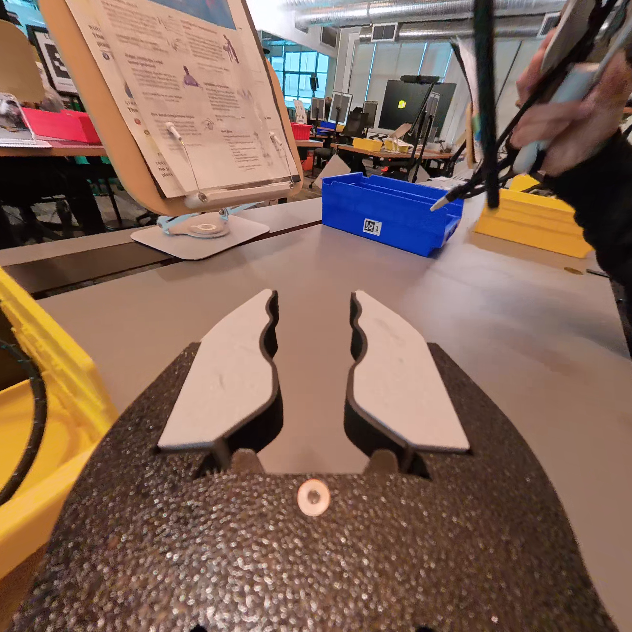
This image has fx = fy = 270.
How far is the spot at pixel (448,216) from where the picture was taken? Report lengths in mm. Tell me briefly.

Close to 641 millimetres.

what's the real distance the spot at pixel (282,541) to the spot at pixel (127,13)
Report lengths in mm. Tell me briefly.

Looks like 511 millimetres.

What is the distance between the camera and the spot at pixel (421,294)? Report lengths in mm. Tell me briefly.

Roughly 428 millimetres from the viewpoint.

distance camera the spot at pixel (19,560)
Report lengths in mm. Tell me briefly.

The depth is 121 millimetres.

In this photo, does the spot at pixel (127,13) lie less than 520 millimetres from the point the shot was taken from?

Yes.

